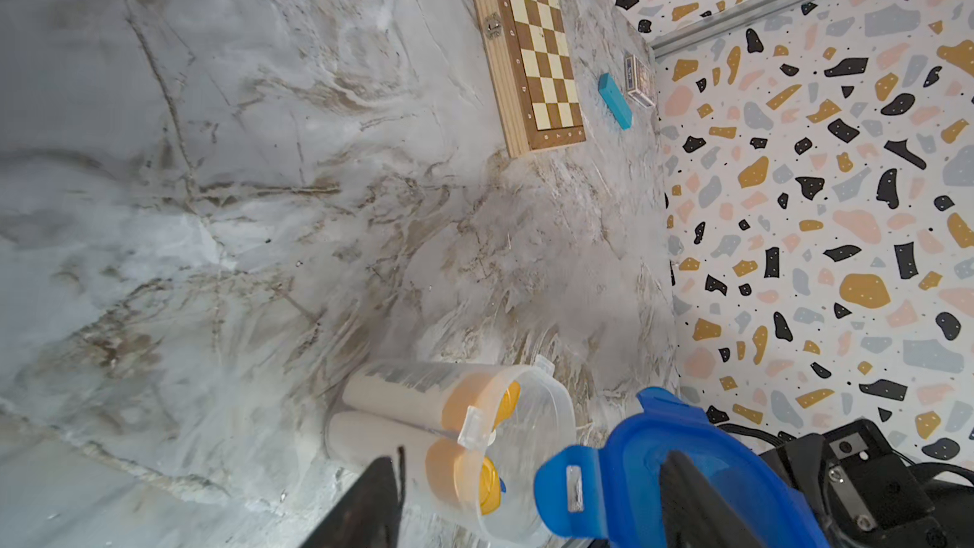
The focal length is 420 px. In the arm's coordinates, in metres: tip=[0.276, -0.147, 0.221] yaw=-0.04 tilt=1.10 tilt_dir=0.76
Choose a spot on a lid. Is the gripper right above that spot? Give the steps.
Lid: pixel (596, 490)
Going straight down, the gripper lands at: (208, 401)
Error right in the picture ≈ 0.058 m
Error up in the picture ≈ -0.020 m
Picture right, in the arm's axes = (cos(yaw), sin(yaw)) = (cos(-0.04), sin(-0.04)) = (0.999, -0.040)
Picture up, in the arm's axes = (-sin(yaw), cos(yaw)) = (0.040, 0.999)
Move = error right · picture right + error up · picture up = 0.058 · (0.999, -0.040) + (-0.020) · (0.040, 0.999) = (0.057, -0.022) m
Target = tip + move = (0.276, -0.147) + (0.057, -0.022) = (0.333, -0.169) m
Length of the move = √(0.057² + (-0.022)²) = 0.061 m
Lined up (within 0.02 m)? 0.061 ≥ 0.02, so no
